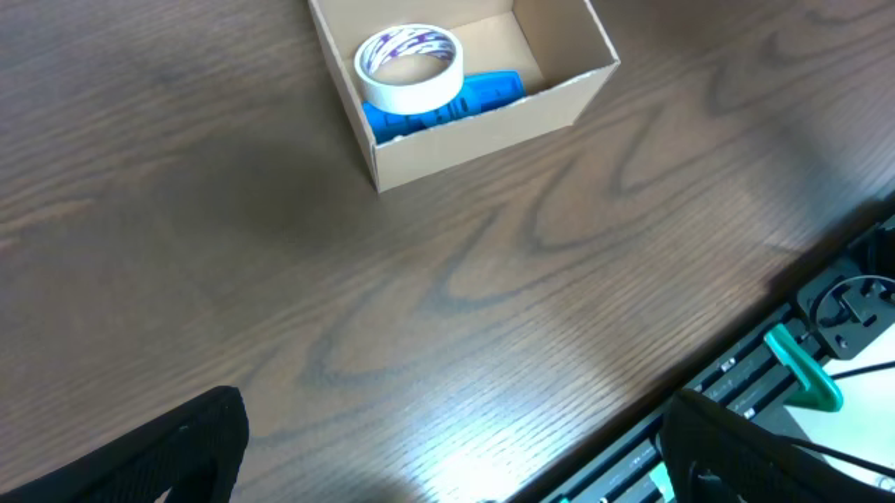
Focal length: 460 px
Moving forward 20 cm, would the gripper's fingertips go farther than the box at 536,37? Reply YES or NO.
NO
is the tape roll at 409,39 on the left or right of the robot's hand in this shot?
left
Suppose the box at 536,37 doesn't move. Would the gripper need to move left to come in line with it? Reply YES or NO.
NO
